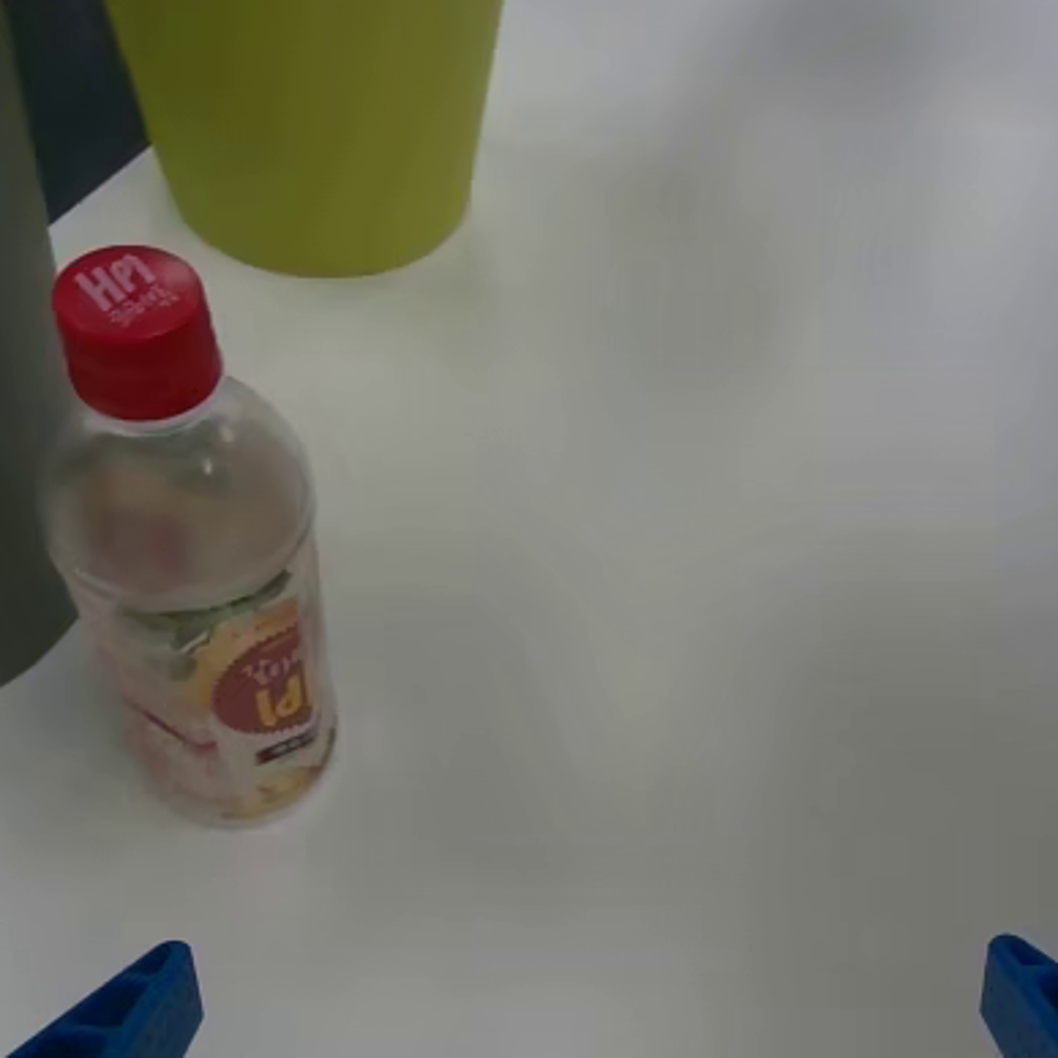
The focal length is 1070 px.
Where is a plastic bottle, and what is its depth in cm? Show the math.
Position in the image: (186, 565)
Edge pixels: (53, 548), (311, 521)
Apparent size = sqrt((311 - 53)^2 + (548 - 521)^2) = 259 px
Physical size ≈ 6.1 cm
Depth = focal length * physical size / apparent size = 1070 * 6.1 / 259 = 25.2 cm
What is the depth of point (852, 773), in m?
0.427
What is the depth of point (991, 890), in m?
0.408
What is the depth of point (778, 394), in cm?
53.4
